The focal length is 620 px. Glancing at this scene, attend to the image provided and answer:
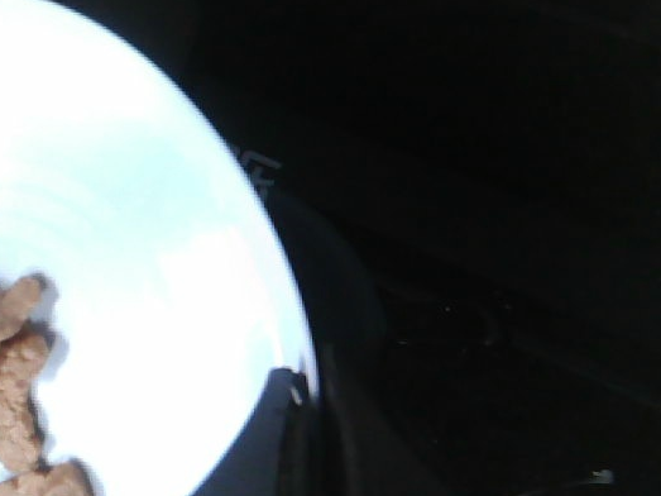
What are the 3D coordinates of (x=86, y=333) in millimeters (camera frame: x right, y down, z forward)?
(-55, 19, 140)

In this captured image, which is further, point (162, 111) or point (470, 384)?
point (470, 384)

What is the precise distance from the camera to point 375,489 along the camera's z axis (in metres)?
0.075

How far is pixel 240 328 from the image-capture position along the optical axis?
0.410 feet

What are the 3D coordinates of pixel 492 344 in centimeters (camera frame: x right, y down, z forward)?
(4.7, 2.8, 18.3)

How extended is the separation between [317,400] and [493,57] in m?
0.132

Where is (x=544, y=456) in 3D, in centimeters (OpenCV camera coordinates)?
(5.9, 5.7, 17.7)

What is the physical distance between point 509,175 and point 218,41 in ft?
0.338

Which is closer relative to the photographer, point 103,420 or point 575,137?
point 103,420

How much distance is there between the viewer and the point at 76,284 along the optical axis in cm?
14.0

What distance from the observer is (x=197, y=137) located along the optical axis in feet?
0.391

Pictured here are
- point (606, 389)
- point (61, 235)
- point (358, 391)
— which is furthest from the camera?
point (606, 389)

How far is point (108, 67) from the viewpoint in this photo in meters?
0.122

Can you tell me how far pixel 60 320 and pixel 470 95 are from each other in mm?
131

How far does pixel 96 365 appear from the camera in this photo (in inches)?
5.47

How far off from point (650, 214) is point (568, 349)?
0.045 m

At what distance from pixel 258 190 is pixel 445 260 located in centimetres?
6.2

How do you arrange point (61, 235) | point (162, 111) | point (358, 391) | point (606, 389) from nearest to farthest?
point (358, 391) < point (162, 111) < point (61, 235) < point (606, 389)

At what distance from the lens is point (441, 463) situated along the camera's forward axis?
0.180 meters

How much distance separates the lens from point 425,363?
0.185 meters

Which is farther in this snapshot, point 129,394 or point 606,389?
point 606,389

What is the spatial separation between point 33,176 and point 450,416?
5.05 inches

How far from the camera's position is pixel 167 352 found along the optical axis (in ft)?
0.443
